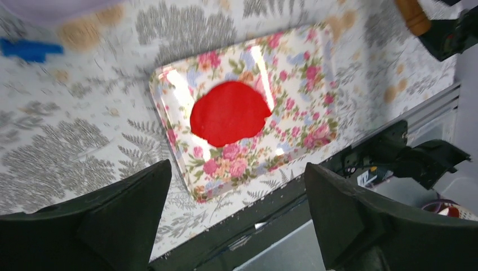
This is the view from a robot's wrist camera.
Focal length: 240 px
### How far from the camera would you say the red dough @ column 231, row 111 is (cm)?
36.5 cm

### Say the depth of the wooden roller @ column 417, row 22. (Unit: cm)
37.9 cm

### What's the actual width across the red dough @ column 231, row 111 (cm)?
11.0 cm

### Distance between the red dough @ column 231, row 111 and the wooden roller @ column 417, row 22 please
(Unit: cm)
32.7 cm

